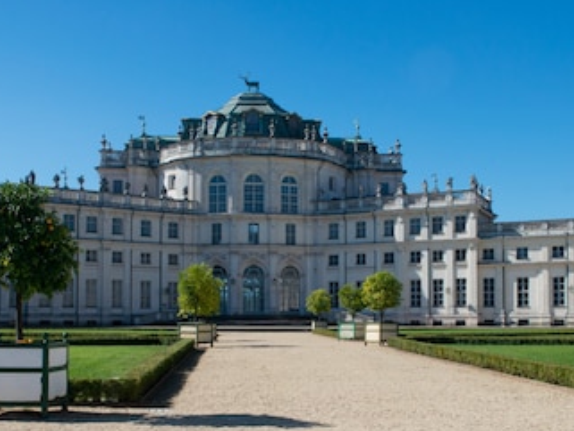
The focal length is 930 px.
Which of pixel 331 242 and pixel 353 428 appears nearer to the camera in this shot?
pixel 353 428

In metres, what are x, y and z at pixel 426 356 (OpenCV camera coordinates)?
(4.90, 4.97, 32.40)

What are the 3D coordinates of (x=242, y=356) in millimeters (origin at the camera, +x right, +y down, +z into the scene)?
(-1589, 5024, 32759)

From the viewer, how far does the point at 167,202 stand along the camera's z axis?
77.9m

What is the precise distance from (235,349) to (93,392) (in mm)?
20881

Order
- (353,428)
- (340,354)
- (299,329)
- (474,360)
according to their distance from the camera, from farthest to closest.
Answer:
(299,329), (340,354), (474,360), (353,428)

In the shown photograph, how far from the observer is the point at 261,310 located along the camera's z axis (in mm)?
78384

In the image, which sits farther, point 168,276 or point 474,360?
point 168,276

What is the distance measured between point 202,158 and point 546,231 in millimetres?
28804

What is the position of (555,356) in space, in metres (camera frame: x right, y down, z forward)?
(8.31, 4.38, 28.53)

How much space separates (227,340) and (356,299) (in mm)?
13794

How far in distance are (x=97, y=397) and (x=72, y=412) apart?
743mm

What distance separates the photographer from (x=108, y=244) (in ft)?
239

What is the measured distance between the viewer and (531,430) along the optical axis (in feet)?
47.1

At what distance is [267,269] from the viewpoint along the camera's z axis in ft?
257

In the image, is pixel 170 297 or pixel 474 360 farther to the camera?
pixel 170 297

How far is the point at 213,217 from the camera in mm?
78041

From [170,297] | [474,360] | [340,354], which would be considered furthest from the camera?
[170,297]

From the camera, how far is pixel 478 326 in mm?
69015

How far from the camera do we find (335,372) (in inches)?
1004

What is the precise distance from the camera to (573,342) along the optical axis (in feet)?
129

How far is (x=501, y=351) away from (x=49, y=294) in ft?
52.2

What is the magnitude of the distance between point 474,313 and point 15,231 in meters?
53.4
